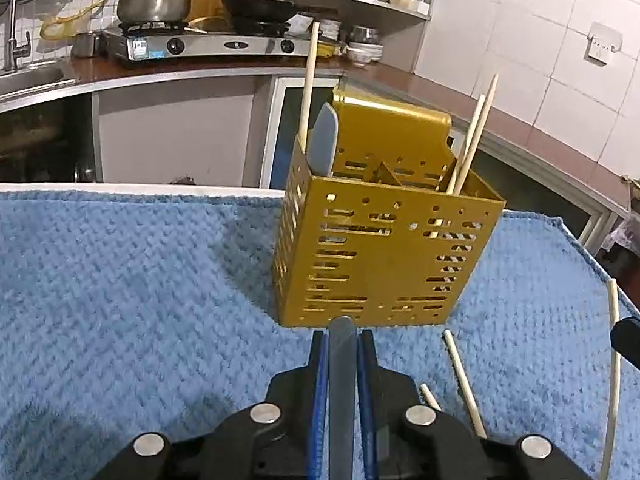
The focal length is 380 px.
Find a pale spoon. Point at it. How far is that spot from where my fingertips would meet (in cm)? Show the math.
Where the fingertips would meet: at (340, 349), depth: about 13.1 cm
Pale spoon: at (324, 138), depth: about 21.3 cm
Ahead = object depth - fingertip depth = 21.3 - 13.1 = 8.2 cm
Right of the fingertips: about -1.0 cm
Down from the fingertips: about -10.1 cm
Distance = sqrt(ahead^2 + right^2 + down^2) = sqrt(8.2^2 + (-1.0)^2 + (-10.1)^2) = 13.0 cm
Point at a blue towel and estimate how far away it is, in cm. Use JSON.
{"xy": [69, 326], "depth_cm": 22.5}
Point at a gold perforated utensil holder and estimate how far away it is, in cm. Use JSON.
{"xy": [381, 253], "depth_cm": 26.4}
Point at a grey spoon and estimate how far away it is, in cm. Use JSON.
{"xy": [342, 471], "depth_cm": 10.3}
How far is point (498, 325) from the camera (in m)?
0.35
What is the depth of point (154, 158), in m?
1.03
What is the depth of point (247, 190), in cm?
44.7
